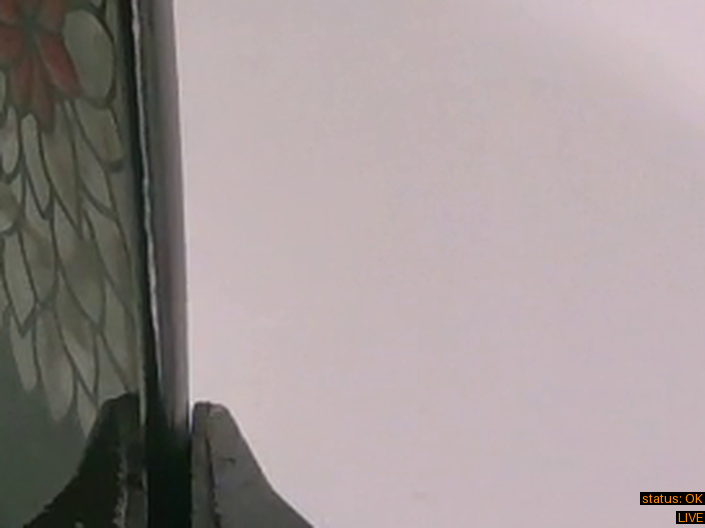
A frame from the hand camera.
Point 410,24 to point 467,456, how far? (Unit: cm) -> Roughly 29.6 cm
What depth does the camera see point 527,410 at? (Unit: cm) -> Roughly 64.5 cm
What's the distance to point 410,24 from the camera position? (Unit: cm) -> Roughly 52.5 cm
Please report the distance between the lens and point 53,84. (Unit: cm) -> Roughly 15.3 cm
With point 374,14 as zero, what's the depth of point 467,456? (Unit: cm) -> Roughly 15.5 cm
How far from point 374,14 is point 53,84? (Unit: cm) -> Roughly 39.1 cm
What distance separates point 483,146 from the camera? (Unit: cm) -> Roughly 55.2 cm
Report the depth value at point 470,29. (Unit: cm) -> Roughly 51.8 cm
